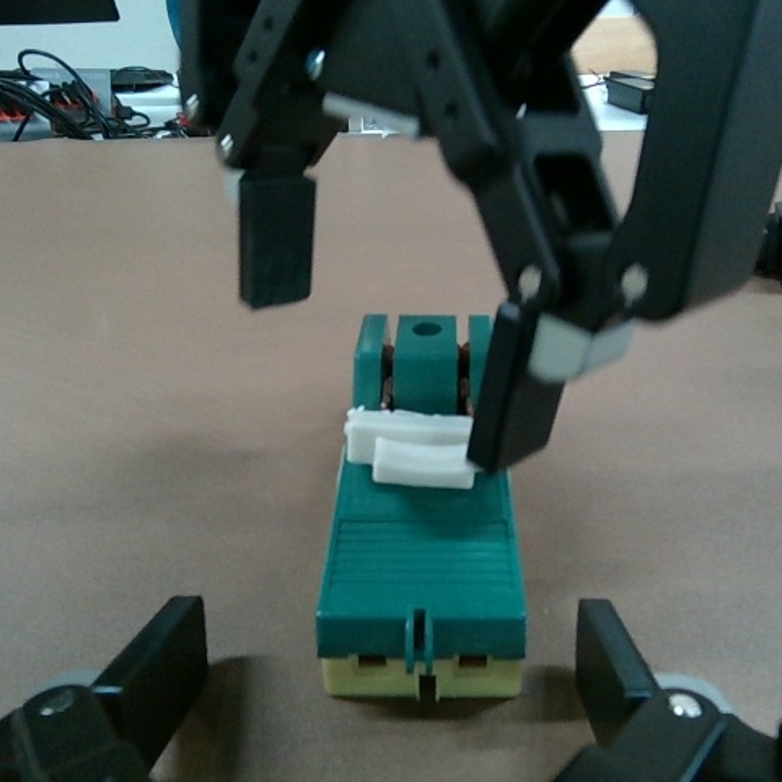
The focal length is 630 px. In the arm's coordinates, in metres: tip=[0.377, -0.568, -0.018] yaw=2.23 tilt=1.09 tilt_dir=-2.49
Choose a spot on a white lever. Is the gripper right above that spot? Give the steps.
White lever: pixel (412, 448)
Where the gripper would land: (392, 636)
Error right in the picture ≈ 0.006 m
Error up in the picture ≈ 0.012 m
Picture right, in the arm's axes = (cos(yaw), sin(yaw)) = (cos(2.23), sin(2.23)) = (-0.612, 0.790)
Picture up, in the arm's axes = (-sin(yaw), cos(yaw)) = (-0.790, -0.612)
Move = error right × picture right + error up × picture up = 0.006 × (-0.612, 0.790) + 0.012 × (-0.790, -0.612) = (-0.013, -0.003) m
Goal = tip + move = (0.377, -0.568) + (-0.013, -0.003) = (0.364, -0.571) m
Distance to move = √((-0.013)² + (-0.003)²) = 0.013 m
Lined up (within 0.02 m)? 0.013 < 0.02, so yes
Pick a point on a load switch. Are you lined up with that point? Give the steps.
Load switch: pixel (424, 556)
Where the gripper would land: (392, 636)
Error right in the picture ≈ 0.009 m
Error up in the picture ≈ -0.008 m, ignoring height (the point only appears above the landing spot because of the viewpoint)
Picture right, in the arm's axes = (cos(yaw), sin(yaw)) = (cos(2.23), sin(2.23)) = (-0.612, 0.790)
Picture up, in the arm's axes = (-sin(yaw), cos(yaw)) = (-0.790, -0.612)
Move = error right × picture right + error up × picture up = 0.009 × (-0.612, 0.790) + (-0.008) × (-0.790, -0.612) = (0.001, 0.012) m
Goal = tip + move = (0.377, -0.568) + (0.001, 0.012) = (0.378, -0.556) m
Distance to move = √(0.001² + 0.012²) = 0.012 m
Lined up (within 0.02 m)? 0.012 < 0.02, so yes
